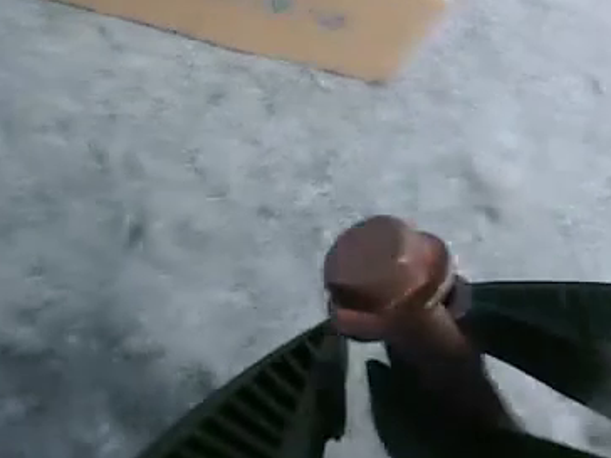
Q1. Find out if the copper-coloured bolt at pixel (388,272) is farther than 6 cm from the camera
A) Yes B) No
A1. A)

Q2. How far from the camera would you say the point at (229,433) is?
A) 10.5 cm B) 2.2 cm C) 4.8 cm
A2. A)

Q3. Identify whichever of the point at (84,148) and the point at (539,148) lies farther from the camera.
A) the point at (84,148) B) the point at (539,148)
A3. B)

Q4. does the point at (511,2) sit closer to the lens than the point at (101,349) does
A) Yes B) No
A4. B)

Q5. Checking: how far is the point at (229,433) from the point at (101,349)?
A) 14.8 cm B) 7.4 cm C) 20.9 cm D) 10.5 cm
A5. D)

Q6. I need the actual distance from the point at (511,2) to the copper-coloured bolt at pixel (388,272), not the on-screen one.
A) 17.7 cm B) 4.4 cm C) 8.9 cm D) 35.5 cm
A6. D)

